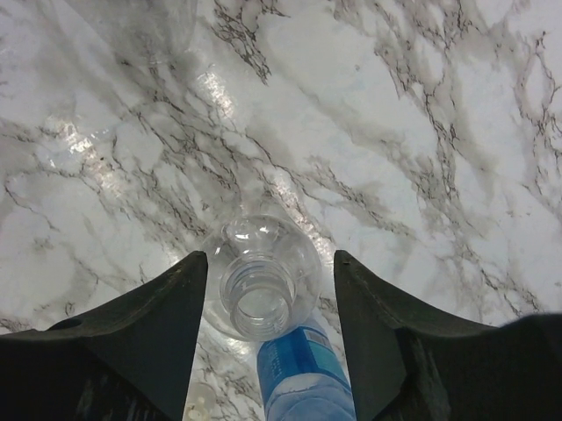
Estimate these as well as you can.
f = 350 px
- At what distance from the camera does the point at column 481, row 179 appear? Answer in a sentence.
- Along the camera's viewing axis, the point at column 481, row 179 is 33.2cm out.
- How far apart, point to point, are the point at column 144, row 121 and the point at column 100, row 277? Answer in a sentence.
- The vector from the point at column 144, row 121 to the point at column 100, row 277 has a length of 14.2cm.
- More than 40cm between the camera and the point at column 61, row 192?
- No
